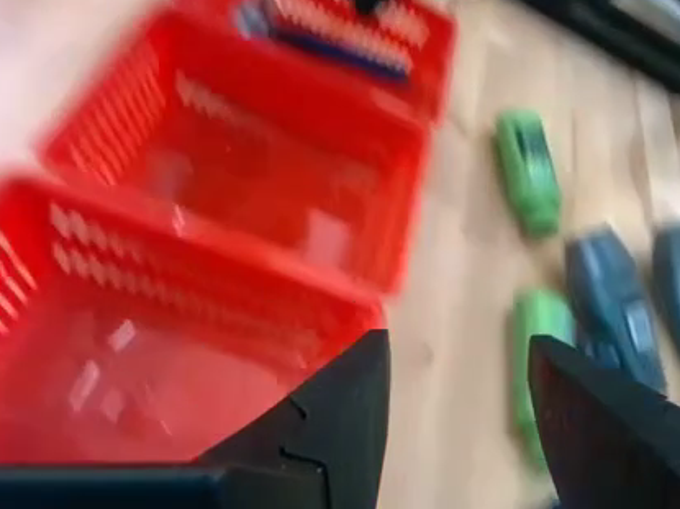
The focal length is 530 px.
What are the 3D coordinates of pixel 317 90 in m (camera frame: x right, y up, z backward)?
(-0.011, 0.089, -0.292)

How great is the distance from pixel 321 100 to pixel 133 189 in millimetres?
107

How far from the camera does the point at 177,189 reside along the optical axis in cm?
28.9

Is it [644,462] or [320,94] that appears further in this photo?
[320,94]

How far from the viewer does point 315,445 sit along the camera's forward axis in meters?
0.06

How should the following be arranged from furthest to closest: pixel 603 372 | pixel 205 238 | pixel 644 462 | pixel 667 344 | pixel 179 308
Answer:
pixel 667 344, pixel 179 308, pixel 205 238, pixel 603 372, pixel 644 462

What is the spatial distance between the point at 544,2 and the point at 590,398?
536 millimetres

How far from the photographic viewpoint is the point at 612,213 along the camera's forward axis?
40.3 cm

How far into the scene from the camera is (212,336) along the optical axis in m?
0.26

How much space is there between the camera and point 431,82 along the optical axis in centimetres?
33.5

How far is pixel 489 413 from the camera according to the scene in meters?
0.29

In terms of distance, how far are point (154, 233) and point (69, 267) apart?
53 millimetres

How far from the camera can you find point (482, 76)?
0.43 meters

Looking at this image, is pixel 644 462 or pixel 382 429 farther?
pixel 382 429

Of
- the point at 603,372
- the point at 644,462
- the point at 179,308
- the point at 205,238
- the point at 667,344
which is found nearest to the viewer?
the point at 644,462

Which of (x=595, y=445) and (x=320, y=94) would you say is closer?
(x=595, y=445)

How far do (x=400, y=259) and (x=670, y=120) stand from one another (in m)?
0.43

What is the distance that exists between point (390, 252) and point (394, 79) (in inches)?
6.30

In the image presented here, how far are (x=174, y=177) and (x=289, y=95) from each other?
7.5cm

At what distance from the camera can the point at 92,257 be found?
0.24m

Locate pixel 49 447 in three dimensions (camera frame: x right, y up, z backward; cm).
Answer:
(-11.0, -7.4, -21.7)

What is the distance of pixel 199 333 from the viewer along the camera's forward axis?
257 millimetres

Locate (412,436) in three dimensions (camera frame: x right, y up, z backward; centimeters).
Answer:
(3.7, -9.3, -26.7)
